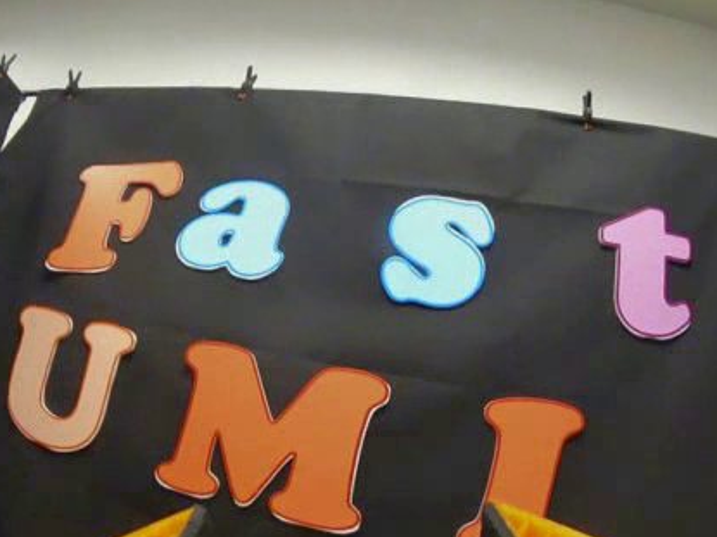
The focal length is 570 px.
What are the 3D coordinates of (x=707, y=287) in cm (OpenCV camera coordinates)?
(59.0, 3.6, 80.0)

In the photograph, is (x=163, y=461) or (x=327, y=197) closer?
(x=163, y=461)

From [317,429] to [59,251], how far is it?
658 millimetres

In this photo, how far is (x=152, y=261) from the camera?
0.979 metres

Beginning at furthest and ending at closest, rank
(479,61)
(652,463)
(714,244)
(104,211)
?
(479,61)
(104,211)
(714,244)
(652,463)

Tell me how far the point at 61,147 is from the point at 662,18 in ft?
8.195

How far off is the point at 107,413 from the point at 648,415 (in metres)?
0.900

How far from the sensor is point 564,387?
2.585 feet

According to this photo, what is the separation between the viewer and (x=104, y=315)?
3.094 ft

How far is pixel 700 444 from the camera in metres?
0.701

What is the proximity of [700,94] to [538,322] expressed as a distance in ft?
5.822

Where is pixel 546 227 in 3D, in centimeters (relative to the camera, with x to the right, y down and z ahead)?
(31.9, -7.9, 89.8)

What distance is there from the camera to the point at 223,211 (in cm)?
100.2

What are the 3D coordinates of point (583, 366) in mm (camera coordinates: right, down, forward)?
(348, 172, 795)

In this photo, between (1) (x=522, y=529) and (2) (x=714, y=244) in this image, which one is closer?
(1) (x=522, y=529)

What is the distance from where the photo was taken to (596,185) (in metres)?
0.920

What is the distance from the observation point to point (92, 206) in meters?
1.045

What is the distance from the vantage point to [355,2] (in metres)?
2.133

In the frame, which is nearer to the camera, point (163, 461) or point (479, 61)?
point (163, 461)

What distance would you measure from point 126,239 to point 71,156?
33.1cm

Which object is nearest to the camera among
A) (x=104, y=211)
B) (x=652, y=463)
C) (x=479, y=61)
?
(x=652, y=463)

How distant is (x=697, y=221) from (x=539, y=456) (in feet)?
1.769

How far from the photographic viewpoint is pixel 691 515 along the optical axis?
25.99 inches
